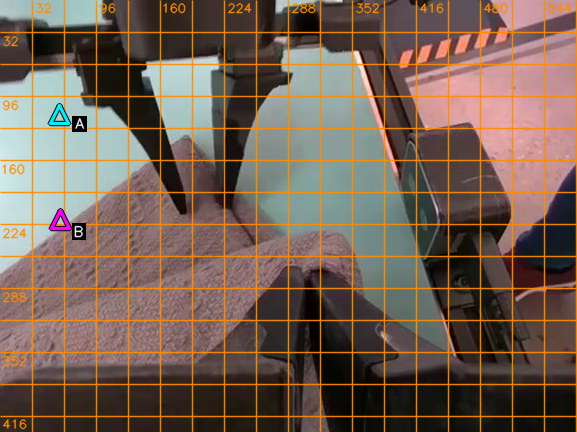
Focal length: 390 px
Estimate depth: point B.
About 26.0 cm
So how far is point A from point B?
About 11.7 cm
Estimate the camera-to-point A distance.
About 32.3 cm
